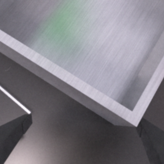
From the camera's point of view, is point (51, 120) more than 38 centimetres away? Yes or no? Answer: no
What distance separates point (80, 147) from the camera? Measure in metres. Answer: 0.162
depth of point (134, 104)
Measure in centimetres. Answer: 9.2
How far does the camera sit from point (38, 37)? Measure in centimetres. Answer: 18.9
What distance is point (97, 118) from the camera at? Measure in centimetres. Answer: 16.8
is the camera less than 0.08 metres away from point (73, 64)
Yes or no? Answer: no
